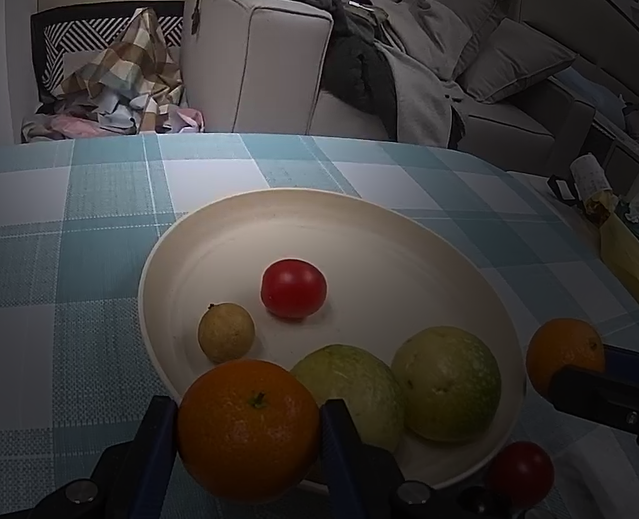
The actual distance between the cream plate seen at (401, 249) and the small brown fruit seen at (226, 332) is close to 15.9 centimeters.
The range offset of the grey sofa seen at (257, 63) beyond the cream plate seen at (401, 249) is 61.9 centimeters.
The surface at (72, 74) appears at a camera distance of 139.2 centimeters.
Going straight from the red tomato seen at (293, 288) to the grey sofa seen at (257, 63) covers 85.3 centimeters.
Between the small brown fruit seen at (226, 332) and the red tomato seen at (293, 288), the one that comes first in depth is the small brown fruit.
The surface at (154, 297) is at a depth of 21.3 centimeters.
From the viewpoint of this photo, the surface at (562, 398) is 15.9 centimeters away.
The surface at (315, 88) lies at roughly 102.2 centimeters from the camera.
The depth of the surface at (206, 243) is 26.8 centimeters.
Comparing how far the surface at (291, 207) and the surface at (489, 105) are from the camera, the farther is the surface at (489, 105).
